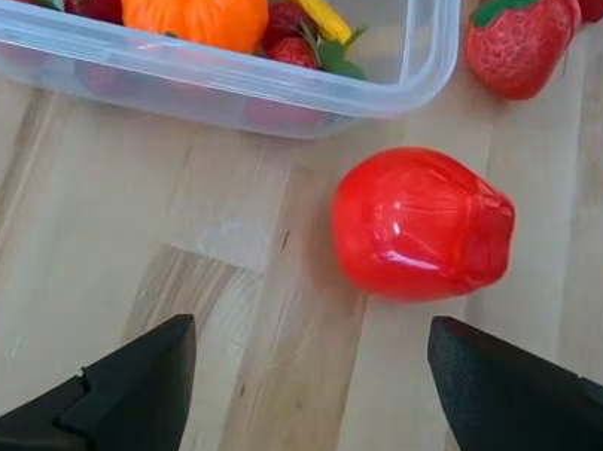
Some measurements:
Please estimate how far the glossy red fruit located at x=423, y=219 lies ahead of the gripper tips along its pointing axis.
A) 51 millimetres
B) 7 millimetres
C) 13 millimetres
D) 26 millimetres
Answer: A
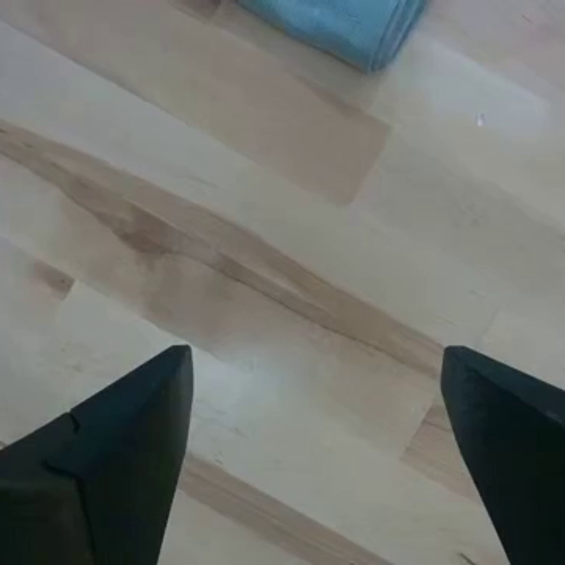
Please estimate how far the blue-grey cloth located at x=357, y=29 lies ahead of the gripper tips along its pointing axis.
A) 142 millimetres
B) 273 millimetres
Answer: A
